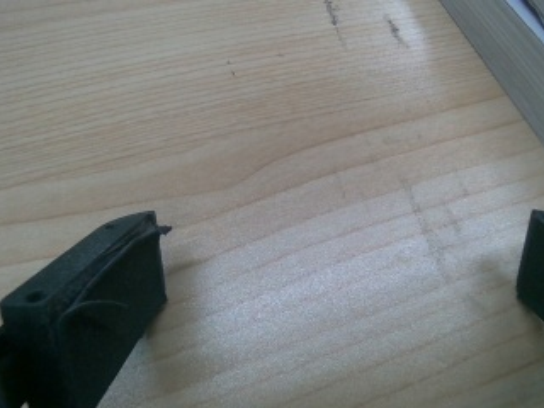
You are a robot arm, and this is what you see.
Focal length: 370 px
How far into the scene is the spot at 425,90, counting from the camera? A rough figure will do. 12 cm
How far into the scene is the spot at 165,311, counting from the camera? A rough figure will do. 10 cm
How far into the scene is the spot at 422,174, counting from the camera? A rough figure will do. 11 cm
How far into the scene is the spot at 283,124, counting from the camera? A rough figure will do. 12 cm
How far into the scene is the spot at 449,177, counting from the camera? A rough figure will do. 11 cm
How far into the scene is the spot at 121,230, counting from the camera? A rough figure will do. 8 cm
